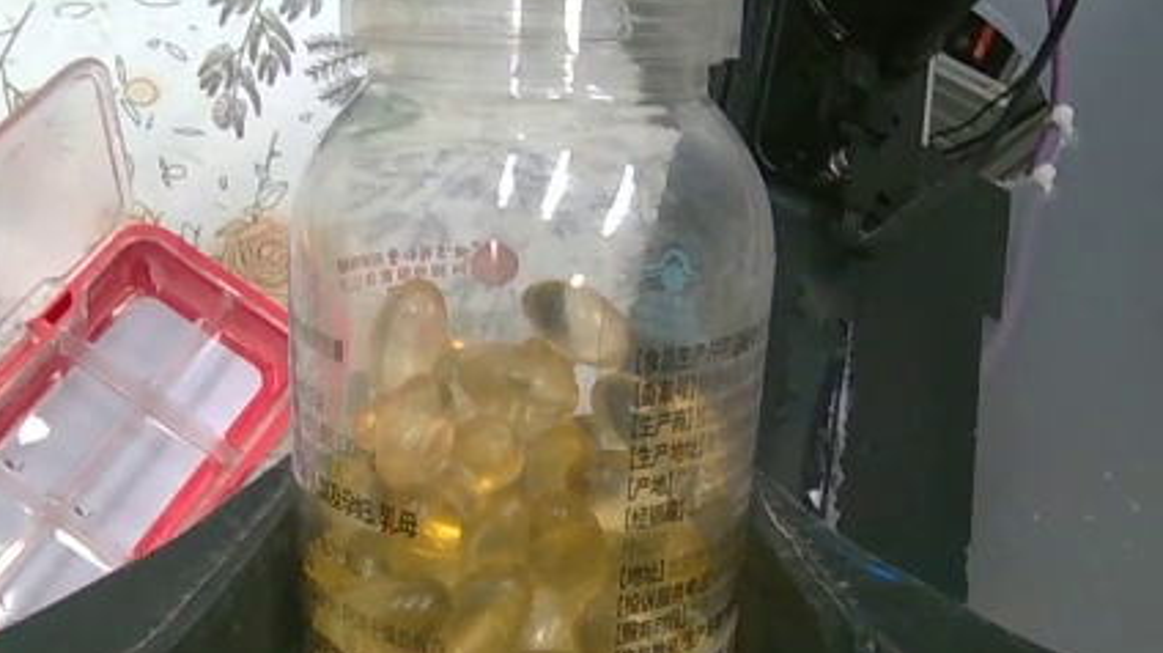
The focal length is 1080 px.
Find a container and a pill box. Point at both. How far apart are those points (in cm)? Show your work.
Container: at (530, 256), depth ≈ 9.6 cm
Pill box: at (31, 382), depth ≈ 26.6 cm
Offset across the image ≈ 12.5 cm
Depth offset = 26.6 − 9.6 = 17.0 cm
Total distance = √(offset across the image² + depth offset²) = √(12.5² + 17.0²) = 21.1 cm
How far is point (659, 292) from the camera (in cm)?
9.8
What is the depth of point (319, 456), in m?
0.109
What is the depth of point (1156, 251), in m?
0.455
